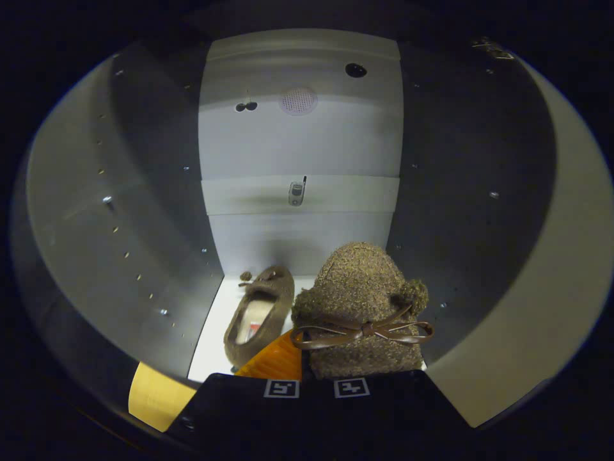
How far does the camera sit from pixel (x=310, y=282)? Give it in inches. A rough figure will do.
16 in
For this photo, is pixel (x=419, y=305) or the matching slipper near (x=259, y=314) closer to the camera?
pixel (x=419, y=305)
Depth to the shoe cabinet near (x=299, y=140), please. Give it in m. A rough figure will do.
0.30 m
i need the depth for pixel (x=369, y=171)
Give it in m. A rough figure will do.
0.32 m
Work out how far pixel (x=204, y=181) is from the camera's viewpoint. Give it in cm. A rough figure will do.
32 cm
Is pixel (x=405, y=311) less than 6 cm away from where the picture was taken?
nope
